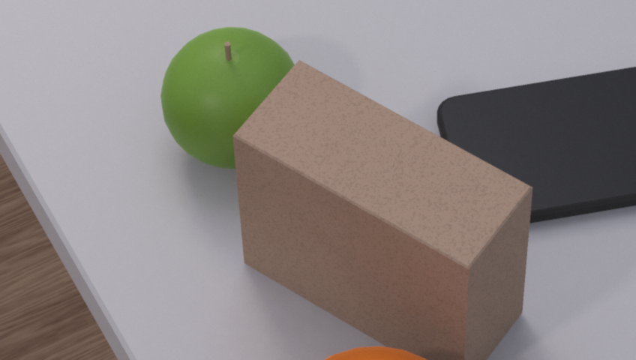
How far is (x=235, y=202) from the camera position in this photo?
3.623ft

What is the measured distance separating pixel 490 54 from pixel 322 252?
0.534 feet

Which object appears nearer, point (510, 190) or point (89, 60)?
point (510, 190)

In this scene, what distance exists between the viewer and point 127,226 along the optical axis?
1.099 metres

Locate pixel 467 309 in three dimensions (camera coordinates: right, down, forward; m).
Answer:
(0.059, 0.051, 0.994)

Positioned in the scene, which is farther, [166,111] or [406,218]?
[166,111]

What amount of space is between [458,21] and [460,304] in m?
0.205

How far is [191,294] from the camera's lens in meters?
1.078

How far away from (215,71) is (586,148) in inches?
6.63

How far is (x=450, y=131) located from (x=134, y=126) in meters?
0.142

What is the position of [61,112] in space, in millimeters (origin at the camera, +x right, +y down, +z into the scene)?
(-116, -30, 1134)

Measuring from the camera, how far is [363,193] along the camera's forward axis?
3.244 feet

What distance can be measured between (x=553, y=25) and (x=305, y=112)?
7.41 inches

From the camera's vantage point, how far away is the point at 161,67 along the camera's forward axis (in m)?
1.147

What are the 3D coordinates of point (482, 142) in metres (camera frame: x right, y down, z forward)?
(0.073, -0.016, 1.109)

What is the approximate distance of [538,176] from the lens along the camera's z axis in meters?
1.098

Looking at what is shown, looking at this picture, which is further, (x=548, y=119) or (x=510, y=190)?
(x=548, y=119)

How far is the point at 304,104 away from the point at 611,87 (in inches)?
6.95

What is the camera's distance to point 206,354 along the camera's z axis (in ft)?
3.481

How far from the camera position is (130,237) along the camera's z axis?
3.593 feet

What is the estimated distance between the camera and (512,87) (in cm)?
112.6
